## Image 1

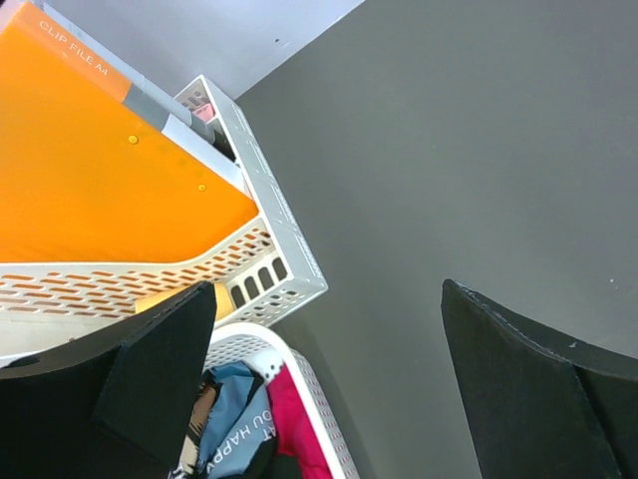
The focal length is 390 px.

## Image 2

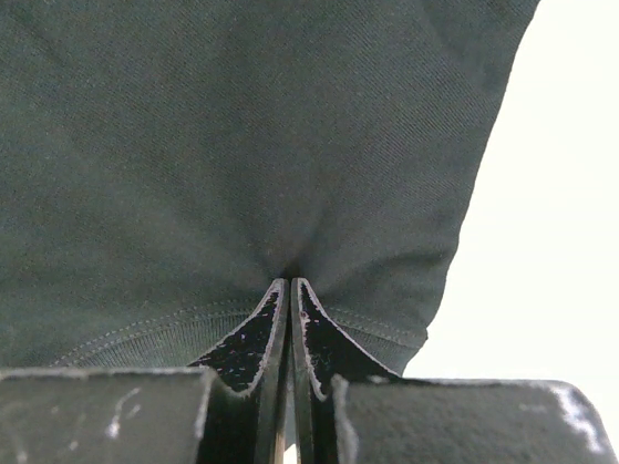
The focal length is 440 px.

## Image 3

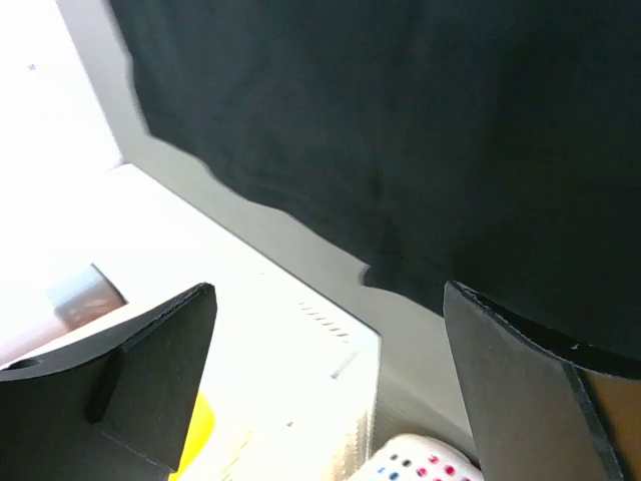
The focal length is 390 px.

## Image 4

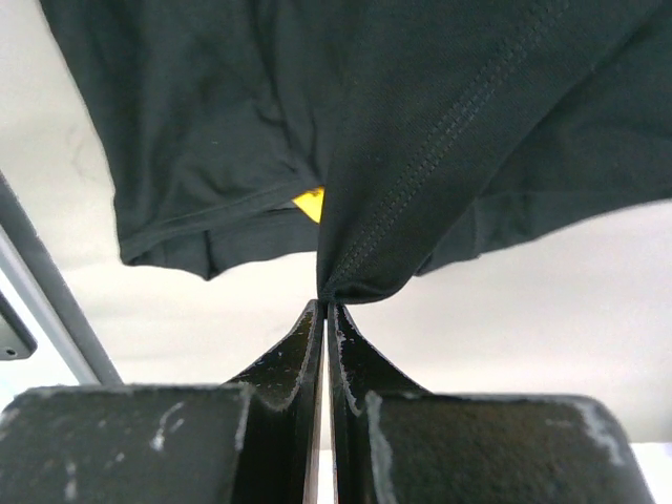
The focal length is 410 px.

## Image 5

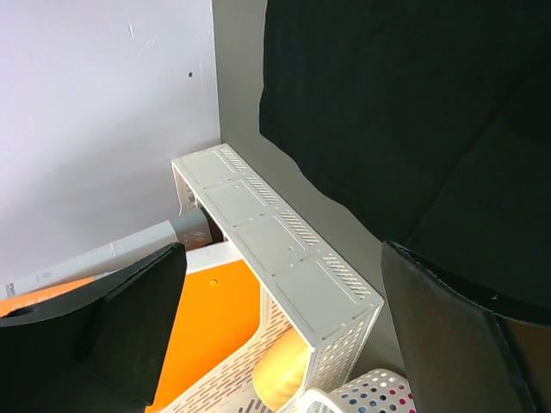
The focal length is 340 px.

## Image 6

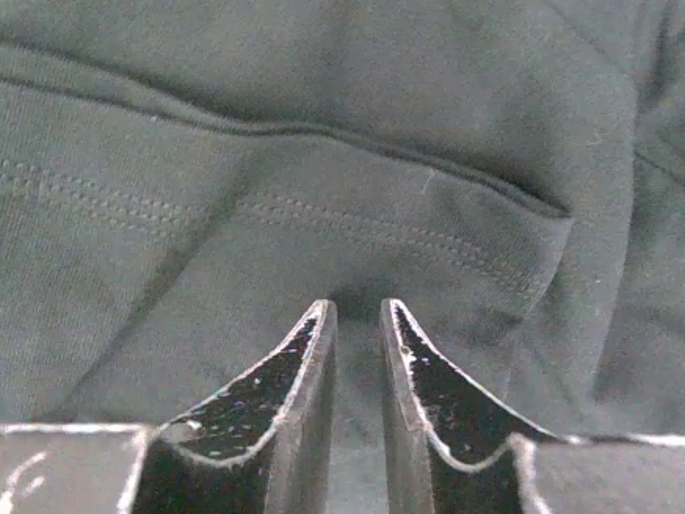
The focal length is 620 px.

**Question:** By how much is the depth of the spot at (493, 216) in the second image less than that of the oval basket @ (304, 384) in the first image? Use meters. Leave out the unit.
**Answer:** 0.196

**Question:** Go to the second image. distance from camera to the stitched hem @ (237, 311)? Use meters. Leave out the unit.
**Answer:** 0.146

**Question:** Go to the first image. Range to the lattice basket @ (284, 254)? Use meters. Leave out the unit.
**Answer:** 0.404

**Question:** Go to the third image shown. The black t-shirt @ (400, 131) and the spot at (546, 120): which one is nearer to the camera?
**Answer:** spot at (546, 120)

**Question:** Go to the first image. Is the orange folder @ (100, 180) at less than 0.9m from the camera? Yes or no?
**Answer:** yes

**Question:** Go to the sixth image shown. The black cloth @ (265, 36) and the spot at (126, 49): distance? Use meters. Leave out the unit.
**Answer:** 0.030

